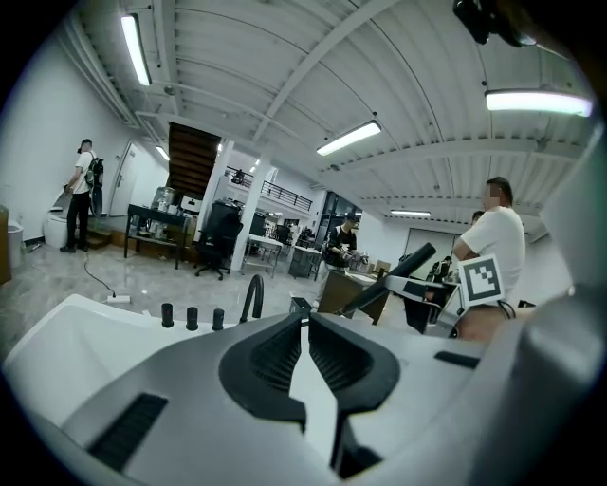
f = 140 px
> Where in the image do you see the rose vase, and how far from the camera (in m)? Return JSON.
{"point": null, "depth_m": null}
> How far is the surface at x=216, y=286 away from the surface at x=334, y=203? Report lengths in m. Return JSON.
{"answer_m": 5.26}
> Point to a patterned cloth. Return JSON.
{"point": null}
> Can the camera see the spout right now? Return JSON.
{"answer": true}
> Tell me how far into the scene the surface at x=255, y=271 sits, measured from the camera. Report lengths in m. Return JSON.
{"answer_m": 3.20}
